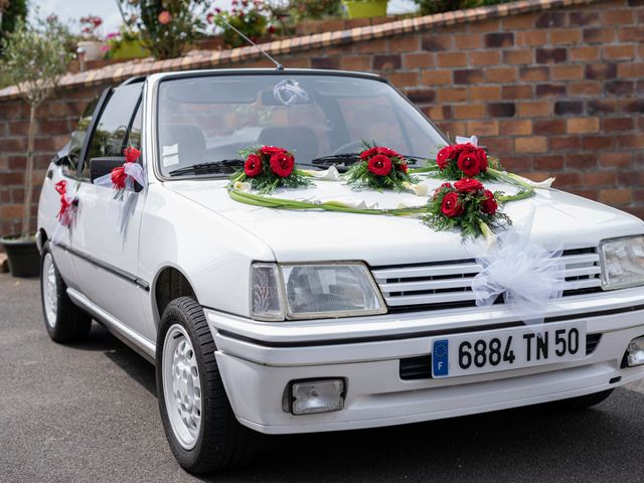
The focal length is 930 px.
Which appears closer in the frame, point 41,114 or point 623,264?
point 623,264

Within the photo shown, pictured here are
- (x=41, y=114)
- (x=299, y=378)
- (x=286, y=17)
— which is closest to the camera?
(x=299, y=378)

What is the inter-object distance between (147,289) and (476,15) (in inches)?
256

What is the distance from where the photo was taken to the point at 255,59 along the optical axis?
380 inches

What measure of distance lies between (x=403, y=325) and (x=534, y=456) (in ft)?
3.45

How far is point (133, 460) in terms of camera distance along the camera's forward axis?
383 centimetres

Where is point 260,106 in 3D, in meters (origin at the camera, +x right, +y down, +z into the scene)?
(-0.31, -0.68, 4.66)

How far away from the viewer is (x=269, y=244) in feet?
10.3

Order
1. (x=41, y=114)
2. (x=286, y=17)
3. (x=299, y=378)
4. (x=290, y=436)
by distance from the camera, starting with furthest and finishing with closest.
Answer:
(x=286, y=17) > (x=41, y=114) > (x=290, y=436) > (x=299, y=378)

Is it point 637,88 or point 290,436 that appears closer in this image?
point 290,436

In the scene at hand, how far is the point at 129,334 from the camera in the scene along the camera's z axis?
444 centimetres

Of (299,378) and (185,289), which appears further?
(185,289)

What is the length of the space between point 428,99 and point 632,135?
7.04 ft

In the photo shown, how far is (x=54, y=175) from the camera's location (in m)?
6.07

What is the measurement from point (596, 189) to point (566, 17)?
70.6 inches

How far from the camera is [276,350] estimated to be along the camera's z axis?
9.87 feet

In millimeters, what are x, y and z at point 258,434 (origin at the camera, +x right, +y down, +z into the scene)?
(-239, 721, 3465)

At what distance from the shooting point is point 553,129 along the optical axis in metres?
9.53

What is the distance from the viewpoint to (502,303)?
10.8ft

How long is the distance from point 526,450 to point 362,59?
633 cm

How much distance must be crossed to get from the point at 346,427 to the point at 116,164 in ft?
6.26

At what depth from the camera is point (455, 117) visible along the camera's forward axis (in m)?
9.52

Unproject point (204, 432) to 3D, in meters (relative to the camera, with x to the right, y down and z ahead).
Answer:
(-0.43, 0.70, 3.40)
